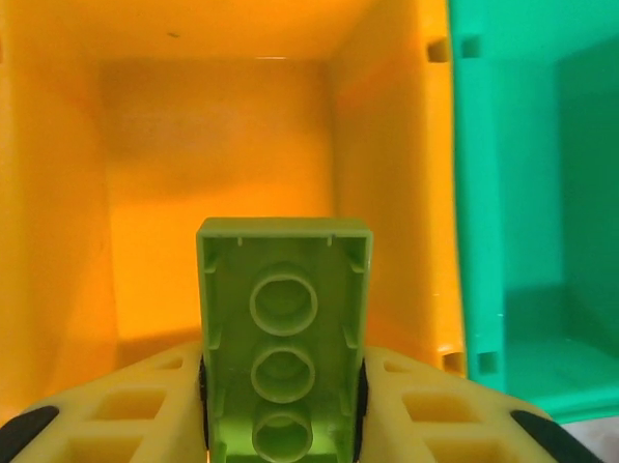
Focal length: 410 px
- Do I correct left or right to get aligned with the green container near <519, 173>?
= right
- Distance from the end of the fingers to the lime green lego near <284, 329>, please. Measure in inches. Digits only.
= 0.7
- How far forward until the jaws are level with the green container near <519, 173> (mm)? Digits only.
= 125
